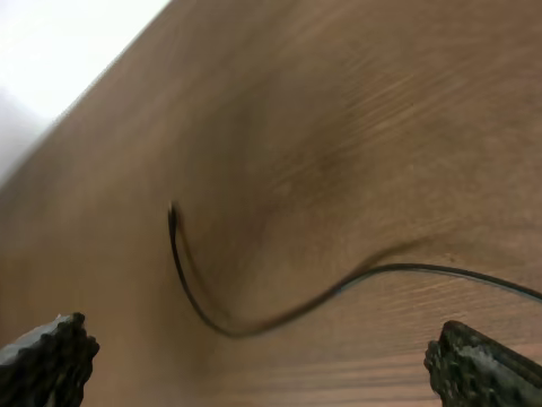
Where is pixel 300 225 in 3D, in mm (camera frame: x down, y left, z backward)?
(17, -23, -286)

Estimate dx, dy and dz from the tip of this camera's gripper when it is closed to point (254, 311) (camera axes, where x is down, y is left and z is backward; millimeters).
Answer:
(56, 12, -212)

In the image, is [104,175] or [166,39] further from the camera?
[104,175]

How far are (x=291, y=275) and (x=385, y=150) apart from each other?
11.7 centimetres

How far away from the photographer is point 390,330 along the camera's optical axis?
0.24 meters

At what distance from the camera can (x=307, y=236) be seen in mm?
282

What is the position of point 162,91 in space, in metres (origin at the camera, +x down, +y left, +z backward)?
(-0.123, 0.119, -0.397)

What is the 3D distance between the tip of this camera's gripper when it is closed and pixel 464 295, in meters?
0.17

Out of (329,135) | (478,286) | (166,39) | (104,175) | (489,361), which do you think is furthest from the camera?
(104,175)

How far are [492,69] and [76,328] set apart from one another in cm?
24.5

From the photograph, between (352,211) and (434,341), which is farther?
(352,211)

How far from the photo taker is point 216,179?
0.34 meters

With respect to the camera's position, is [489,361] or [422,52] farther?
[422,52]

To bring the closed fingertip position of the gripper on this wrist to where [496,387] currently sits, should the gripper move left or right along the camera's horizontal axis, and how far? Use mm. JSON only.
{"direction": "right", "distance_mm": 46}

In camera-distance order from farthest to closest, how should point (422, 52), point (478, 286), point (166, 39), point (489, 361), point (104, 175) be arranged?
point (104, 175), point (166, 39), point (422, 52), point (478, 286), point (489, 361)

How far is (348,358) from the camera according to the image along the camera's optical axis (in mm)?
258

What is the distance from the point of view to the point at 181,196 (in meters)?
0.37

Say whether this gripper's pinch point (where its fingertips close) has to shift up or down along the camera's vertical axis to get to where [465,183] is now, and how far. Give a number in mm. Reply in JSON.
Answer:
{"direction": "up", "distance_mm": 46}

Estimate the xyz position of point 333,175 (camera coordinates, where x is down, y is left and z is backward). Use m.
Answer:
(-0.020, -0.046, -0.272)

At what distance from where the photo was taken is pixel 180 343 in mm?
358

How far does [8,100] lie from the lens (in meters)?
0.46

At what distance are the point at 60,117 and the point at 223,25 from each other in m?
0.32

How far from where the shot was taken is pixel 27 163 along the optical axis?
23.30 inches

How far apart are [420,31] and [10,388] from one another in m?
0.27

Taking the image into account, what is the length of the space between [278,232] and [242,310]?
7.7cm

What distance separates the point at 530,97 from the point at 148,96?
355mm

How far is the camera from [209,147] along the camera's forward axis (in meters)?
0.35
